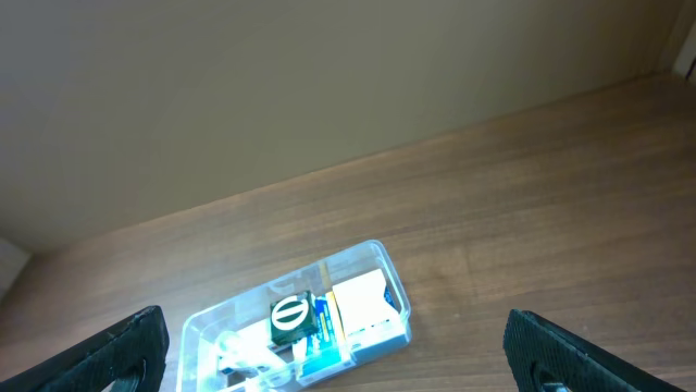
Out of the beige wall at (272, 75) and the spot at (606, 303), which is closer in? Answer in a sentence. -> That's the spot at (606, 303).
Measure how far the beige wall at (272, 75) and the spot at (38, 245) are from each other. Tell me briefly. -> 84.4 centimeters
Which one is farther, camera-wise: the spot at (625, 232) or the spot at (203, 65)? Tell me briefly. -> The spot at (203, 65), by depth.
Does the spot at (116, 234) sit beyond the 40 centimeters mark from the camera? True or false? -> True.
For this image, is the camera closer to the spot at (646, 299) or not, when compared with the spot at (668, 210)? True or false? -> True.
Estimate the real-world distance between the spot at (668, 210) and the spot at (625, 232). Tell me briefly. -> About 7.0 centimeters.
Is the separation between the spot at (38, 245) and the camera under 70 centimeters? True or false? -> False.
